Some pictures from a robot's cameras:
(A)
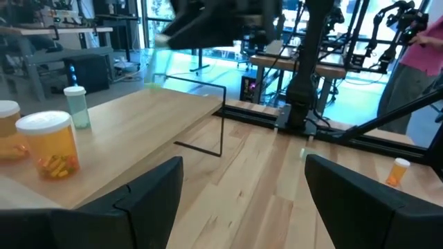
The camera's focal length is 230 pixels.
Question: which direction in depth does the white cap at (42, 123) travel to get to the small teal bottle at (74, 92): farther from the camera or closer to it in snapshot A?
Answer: farther

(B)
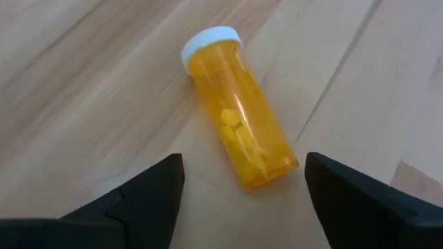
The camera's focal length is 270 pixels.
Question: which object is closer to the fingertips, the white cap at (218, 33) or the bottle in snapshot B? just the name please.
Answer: the bottle

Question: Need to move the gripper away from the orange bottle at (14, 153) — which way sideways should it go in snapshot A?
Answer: right

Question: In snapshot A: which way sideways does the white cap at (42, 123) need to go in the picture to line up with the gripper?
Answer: right

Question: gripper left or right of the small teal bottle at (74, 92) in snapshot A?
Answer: right

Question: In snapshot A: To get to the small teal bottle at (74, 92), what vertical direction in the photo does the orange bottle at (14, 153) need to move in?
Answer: up

